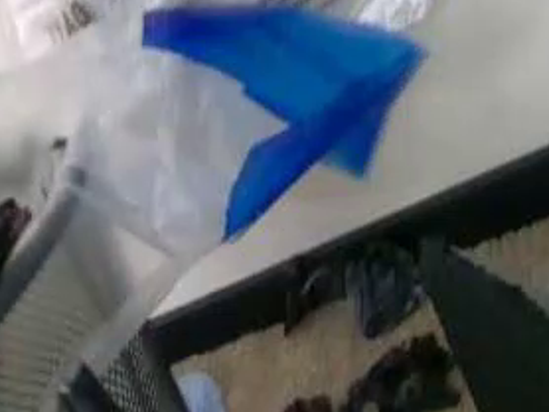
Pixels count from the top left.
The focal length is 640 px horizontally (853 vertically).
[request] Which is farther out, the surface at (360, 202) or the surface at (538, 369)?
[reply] The surface at (360, 202) is further.
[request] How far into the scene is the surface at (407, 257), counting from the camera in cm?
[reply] Looks like 59.9 cm.
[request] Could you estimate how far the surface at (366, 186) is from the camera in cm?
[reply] 58.7 cm.
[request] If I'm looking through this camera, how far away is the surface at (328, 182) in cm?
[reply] The depth is 58.7 cm.
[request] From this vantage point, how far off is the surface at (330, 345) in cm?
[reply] Estimated at 61.1 cm.
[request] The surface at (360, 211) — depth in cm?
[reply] Depth: 60.1 cm.
